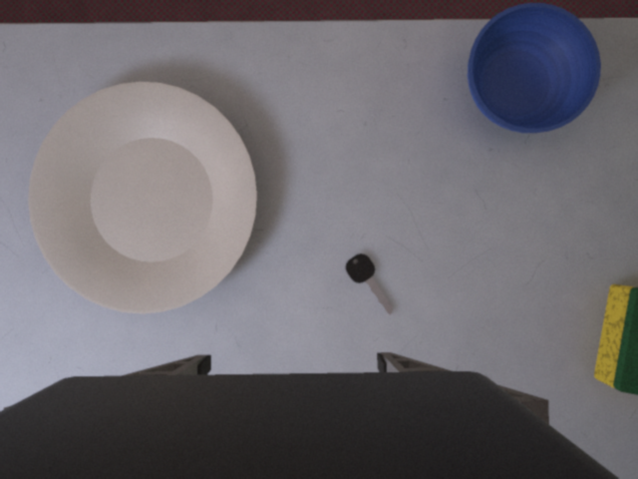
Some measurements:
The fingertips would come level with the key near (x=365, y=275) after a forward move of 128 mm.
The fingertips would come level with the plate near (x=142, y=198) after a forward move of 133 mm.
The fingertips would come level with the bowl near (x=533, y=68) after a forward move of 121 mm.
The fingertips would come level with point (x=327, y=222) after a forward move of 132 mm.
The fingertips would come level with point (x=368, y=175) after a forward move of 131 mm.
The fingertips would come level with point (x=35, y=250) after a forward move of 141 mm.
